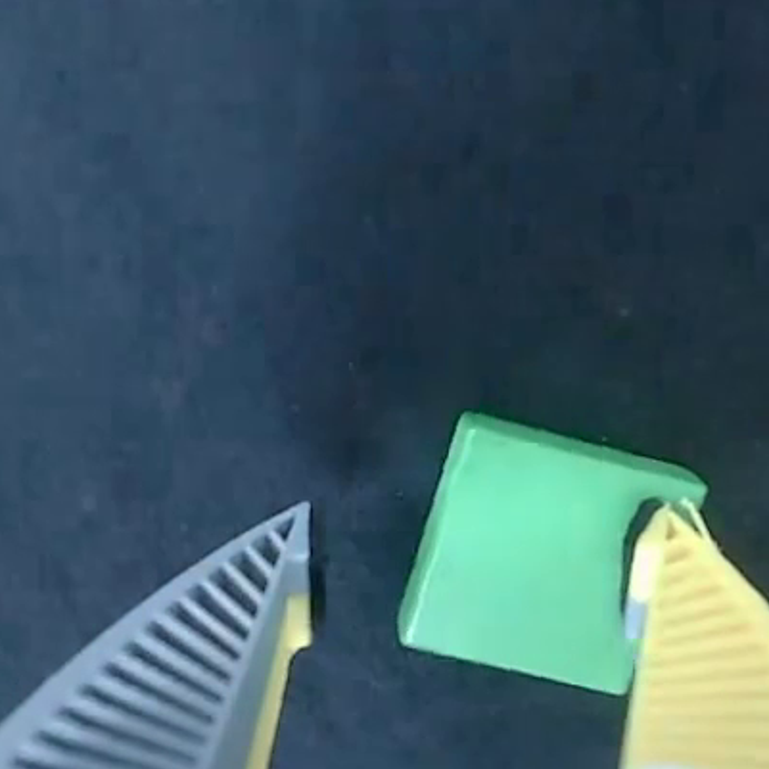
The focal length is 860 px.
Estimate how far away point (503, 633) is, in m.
0.131
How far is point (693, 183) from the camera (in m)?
0.116
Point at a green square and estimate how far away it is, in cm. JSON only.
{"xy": [516, 570], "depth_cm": 12.8}
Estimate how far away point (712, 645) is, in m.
0.101
